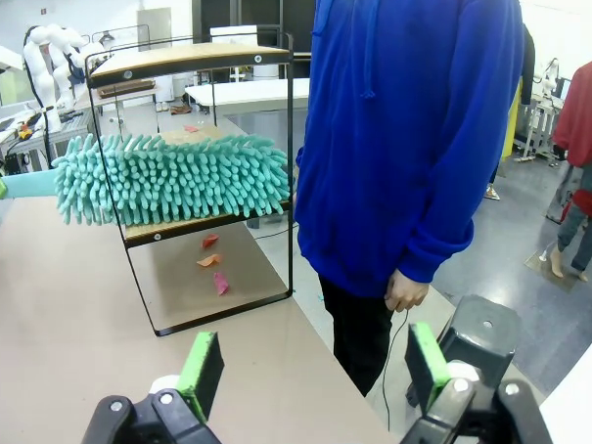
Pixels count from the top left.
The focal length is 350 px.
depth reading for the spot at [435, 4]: 38.5 centimeters.
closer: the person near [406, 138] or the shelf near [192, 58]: The shelf.
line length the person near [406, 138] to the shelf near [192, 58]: 33.0 centimeters.
